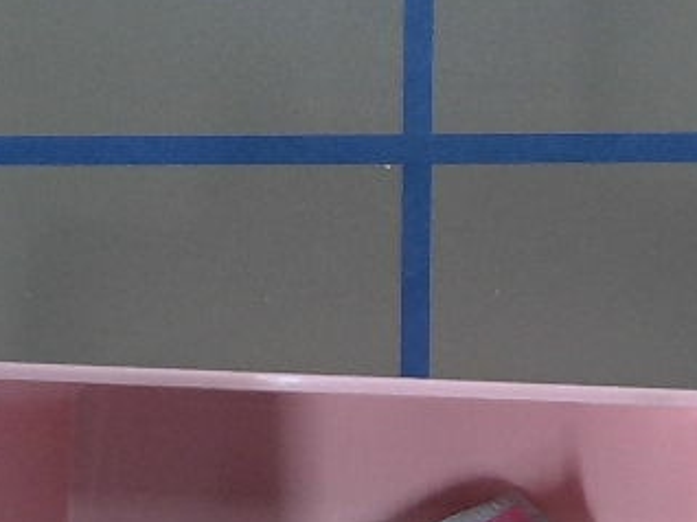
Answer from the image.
- Compute the norm of the vector from the surface at column 303, row 509 to the surface at column 49, row 227. (in cm) Leave out the unit.
= 13.4
- From the surface at column 336, row 426, how far is the surface at column 424, row 229, in cm? Leave out the unit.
= 7.5
- How far away does the surface at column 336, row 126 sit from the point where this was shot, in cm? Leave out the unit.
= 35.5
- How far from the camera would you say the surface at column 44, row 485 is, in cm? Leave out the unit.
= 33.4
- Give me the depth of the surface at column 49, row 227. (in cm) Leave out the unit.
= 36.1
